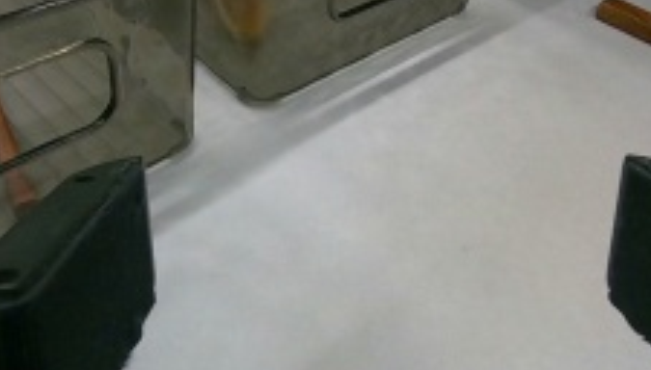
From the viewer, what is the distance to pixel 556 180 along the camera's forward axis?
9.89 inches

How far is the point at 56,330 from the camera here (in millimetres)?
67

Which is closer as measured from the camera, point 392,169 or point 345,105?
point 392,169

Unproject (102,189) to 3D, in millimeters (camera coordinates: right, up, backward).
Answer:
(-30, -1, -86)

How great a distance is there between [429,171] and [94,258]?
0.595 feet

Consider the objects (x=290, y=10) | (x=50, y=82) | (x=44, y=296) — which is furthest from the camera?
(x=290, y=10)

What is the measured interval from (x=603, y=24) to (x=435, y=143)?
160 millimetres

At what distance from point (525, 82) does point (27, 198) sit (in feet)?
0.72

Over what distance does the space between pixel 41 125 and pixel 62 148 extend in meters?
0.01

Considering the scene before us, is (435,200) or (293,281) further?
(435,200)

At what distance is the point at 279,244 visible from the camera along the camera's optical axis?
210 mm

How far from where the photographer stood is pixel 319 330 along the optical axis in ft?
0.62

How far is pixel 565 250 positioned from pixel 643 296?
13.9 centimetres

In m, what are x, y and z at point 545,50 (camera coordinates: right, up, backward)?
(0.113, 0.069, -0.318)

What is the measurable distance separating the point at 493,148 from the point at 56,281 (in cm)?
21.6

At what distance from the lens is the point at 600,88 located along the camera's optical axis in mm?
302

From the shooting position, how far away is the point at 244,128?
246 millimetres

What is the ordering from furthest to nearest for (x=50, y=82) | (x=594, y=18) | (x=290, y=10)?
1. (x=594, y=18)
2. (x=290, y=10)
3. (x=50, y=82)

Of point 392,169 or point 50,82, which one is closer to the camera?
point 50,82

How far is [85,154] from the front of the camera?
0.635 ft

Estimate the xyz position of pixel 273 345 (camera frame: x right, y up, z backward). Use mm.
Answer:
(-15, -46, -185)

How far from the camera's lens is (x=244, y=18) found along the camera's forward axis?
229 millimetres

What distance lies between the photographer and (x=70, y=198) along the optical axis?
0.273 feet
